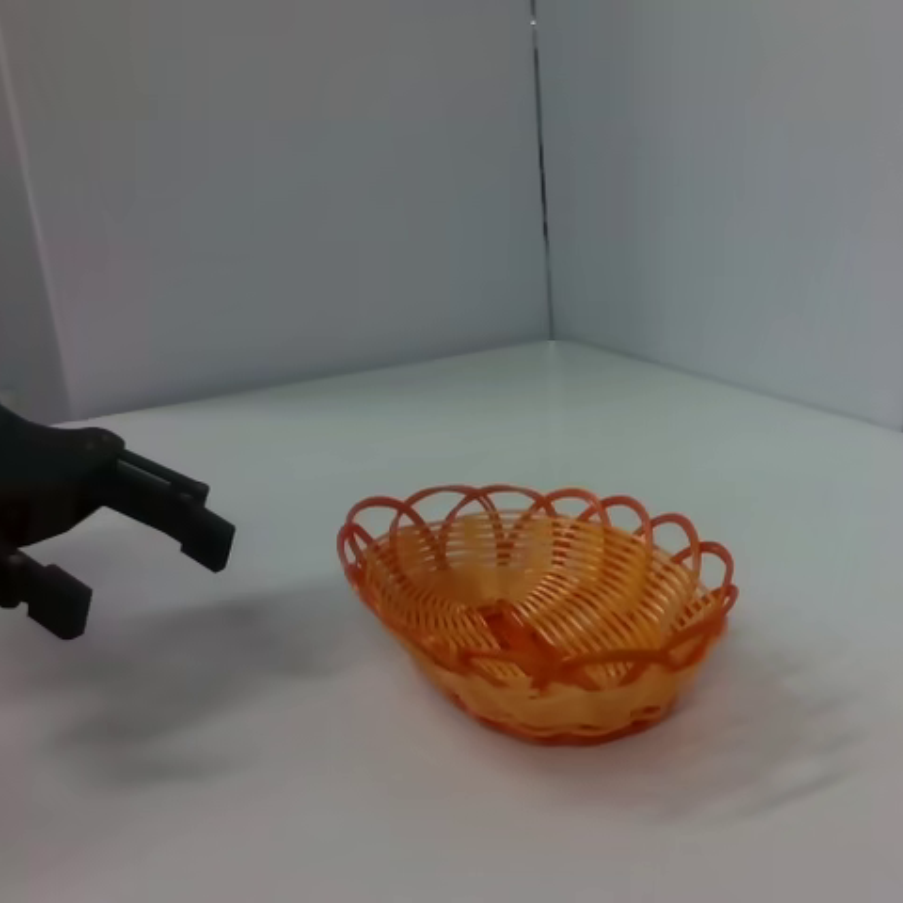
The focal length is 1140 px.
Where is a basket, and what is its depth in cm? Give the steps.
Position in the image: (554, 621)
Endpoints: (369, 606), (724, 625)
Apparent size = sqrt((724 - 369)^2 + (625 - 606)^2) = 356 px
True size: about 12.5 cm
Distance = focal length * true size / apparent size = 1140 * 12.5 / 356 = 40.0 cm
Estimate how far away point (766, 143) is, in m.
0.743
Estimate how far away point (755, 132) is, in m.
0.750
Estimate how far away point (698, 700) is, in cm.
39.5
